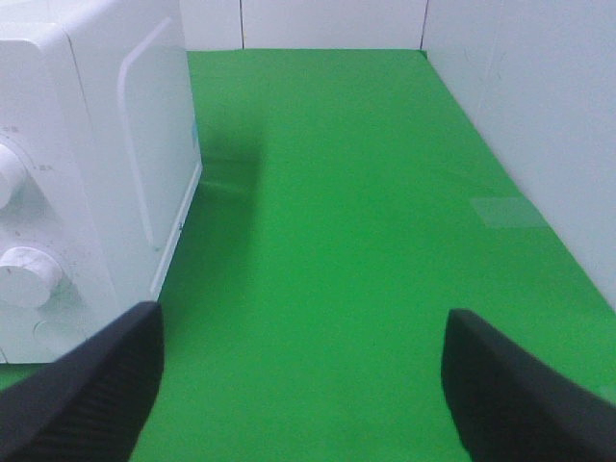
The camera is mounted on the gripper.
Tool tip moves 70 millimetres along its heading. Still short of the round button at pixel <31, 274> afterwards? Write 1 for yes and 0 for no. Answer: 1
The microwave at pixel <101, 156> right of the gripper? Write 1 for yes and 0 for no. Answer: 0
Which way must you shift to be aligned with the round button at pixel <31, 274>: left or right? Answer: Left, I think.
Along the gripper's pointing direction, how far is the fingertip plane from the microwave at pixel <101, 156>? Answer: That'd be 190 millimetres.
